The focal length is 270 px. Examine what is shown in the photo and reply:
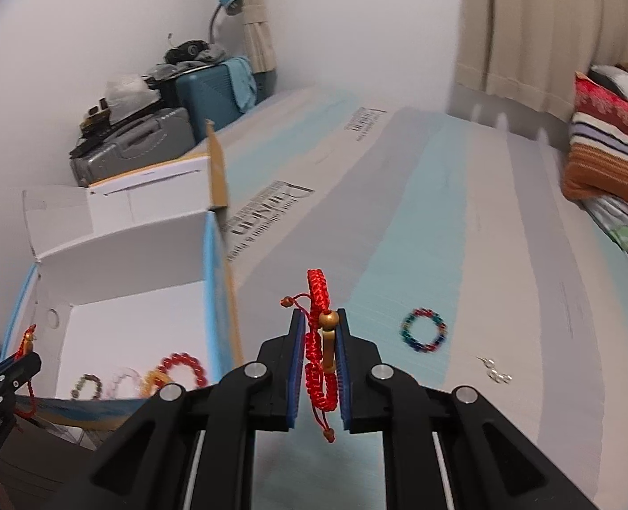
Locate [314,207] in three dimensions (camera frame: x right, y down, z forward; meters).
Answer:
(0.001, -0.091, 0.519)

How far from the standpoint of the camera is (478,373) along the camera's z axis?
0.853ft

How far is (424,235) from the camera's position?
45.0cm

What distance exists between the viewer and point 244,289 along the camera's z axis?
1.231 ft

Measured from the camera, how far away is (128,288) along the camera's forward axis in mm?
356

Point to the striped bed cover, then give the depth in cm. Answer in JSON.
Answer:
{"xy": [448, 237], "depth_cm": 44.4}

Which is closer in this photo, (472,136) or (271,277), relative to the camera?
(271,277)

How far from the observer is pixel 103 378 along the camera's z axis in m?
0.264

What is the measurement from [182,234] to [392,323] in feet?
0.963

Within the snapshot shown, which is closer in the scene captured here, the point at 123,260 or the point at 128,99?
the point at 123,260

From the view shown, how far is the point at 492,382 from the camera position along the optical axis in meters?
0.248

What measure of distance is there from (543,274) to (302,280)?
430 millimetres

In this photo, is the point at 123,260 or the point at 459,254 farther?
the point at 459,254

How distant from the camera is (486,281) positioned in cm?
36.6

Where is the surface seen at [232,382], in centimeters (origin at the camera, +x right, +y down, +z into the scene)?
(-2.4, 3.6, 7.0)

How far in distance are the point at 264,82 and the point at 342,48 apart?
41.4 centimetres

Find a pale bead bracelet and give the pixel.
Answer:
(124, 374)

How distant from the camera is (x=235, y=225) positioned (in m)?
0.485

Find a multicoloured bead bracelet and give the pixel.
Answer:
(423, 331)

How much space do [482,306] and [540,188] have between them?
536mm
